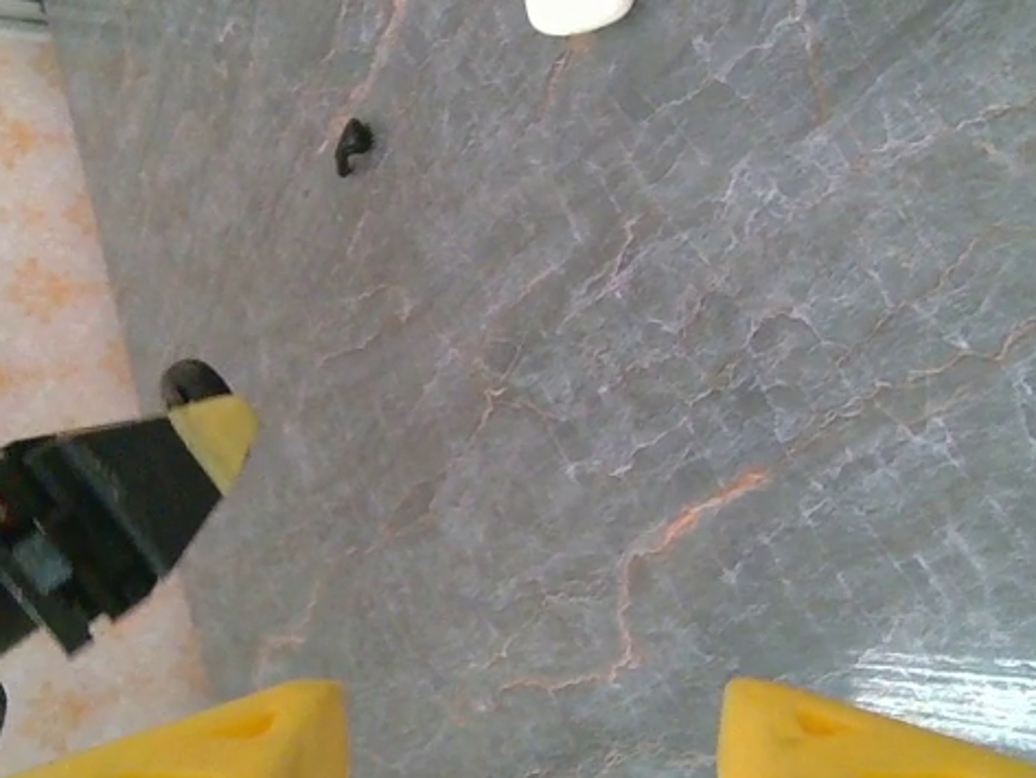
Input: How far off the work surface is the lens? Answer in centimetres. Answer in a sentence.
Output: It's 23.8 centimeters up.
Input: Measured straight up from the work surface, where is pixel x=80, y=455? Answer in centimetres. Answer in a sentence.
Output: It's 15.8 centimeters up.
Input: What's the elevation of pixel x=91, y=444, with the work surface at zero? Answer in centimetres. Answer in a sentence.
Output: It's 15.4 centimeters up.
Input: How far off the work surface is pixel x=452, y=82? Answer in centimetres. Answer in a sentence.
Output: Its height is 0.0 centimeters.
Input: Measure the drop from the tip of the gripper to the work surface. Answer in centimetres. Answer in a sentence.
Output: I'd estimate 18.1 centimeters.
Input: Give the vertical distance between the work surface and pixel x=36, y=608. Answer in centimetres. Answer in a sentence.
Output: Its height is 18.0 centimeters.
